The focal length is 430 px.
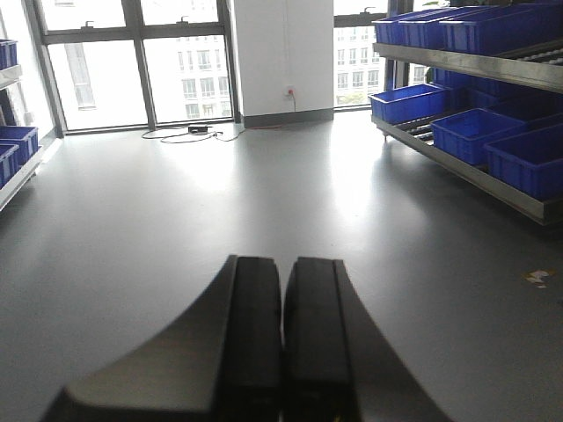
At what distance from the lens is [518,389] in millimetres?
1196

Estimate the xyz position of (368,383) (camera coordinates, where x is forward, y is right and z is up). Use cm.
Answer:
(7.4, 1.7, -3.3)

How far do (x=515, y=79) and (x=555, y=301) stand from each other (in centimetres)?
89.1

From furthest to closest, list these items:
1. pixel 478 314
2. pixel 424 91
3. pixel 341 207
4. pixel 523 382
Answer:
pixel 424 91 > pixel 341 207 > pixel 478 314 > pixel 523 382

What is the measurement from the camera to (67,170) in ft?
10.387

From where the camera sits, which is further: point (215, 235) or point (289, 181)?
point (289, 181)

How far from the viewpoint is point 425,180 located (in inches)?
102.24

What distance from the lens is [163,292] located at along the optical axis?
5.562 feet

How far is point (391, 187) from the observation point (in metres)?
2.541

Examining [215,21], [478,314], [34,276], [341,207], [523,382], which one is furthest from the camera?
[215,21]

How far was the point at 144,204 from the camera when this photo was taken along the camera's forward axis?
249.7 cm

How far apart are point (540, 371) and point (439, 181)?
147.6cm

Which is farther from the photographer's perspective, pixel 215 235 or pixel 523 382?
pixel 215 235

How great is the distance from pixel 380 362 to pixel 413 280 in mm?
1717

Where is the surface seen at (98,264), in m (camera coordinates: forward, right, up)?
(1.913, -0.757, -0.319)

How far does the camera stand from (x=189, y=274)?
180.0 centimetres

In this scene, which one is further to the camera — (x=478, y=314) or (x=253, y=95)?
(x=253, y=95)

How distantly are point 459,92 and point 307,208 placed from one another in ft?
4.565

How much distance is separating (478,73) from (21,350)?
217.1cm

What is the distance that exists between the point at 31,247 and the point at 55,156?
161.3 cm

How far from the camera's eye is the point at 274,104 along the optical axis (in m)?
3.973

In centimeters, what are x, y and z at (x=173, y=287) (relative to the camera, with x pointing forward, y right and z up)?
(171.8, -38.6, -38.2)

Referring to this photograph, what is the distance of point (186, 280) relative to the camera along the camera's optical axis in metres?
1.767
